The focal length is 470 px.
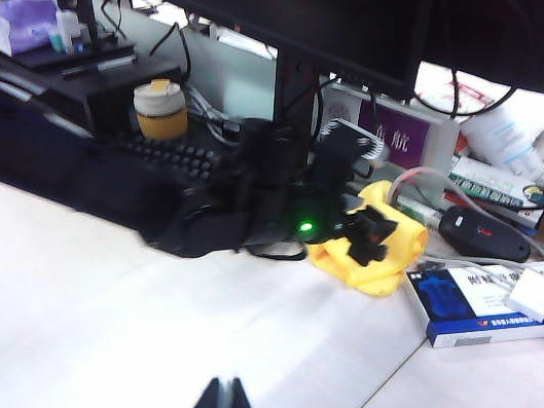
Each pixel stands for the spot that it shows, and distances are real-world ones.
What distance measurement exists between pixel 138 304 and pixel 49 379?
0.392ft

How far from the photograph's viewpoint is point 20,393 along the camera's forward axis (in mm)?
459

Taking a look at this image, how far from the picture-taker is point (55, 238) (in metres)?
0.654

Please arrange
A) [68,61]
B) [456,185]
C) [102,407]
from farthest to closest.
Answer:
[68,61] → [456,185] → [102,407]

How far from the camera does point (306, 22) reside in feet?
1.686

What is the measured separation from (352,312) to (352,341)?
0.136ft

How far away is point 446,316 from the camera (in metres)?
0.513

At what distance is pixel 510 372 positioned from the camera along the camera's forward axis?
0.482 m

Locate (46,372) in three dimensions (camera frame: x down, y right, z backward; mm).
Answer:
(172, -230, -478)

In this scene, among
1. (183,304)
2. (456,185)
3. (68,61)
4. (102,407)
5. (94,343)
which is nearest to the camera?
(102,407)

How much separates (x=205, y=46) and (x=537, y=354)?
73.7cm

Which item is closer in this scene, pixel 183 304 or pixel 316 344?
pixel 316 344

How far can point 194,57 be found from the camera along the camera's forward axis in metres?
0.938

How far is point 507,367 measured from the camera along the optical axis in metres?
0.487

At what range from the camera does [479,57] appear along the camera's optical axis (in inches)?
25.57

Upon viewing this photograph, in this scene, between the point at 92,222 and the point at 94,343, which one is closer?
the point at 94,343

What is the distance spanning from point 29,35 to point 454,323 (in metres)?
0.924

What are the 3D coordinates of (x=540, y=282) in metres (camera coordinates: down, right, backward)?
(0.089, 0.304, -0.536)

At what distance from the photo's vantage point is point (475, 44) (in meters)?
0.645

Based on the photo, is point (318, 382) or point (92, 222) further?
point (92, 222)

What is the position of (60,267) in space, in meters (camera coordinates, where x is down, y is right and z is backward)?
(0.083, -0.274, -0.606)

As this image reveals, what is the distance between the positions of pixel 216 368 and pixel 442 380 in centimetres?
22.9

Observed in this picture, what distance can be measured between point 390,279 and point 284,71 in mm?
329
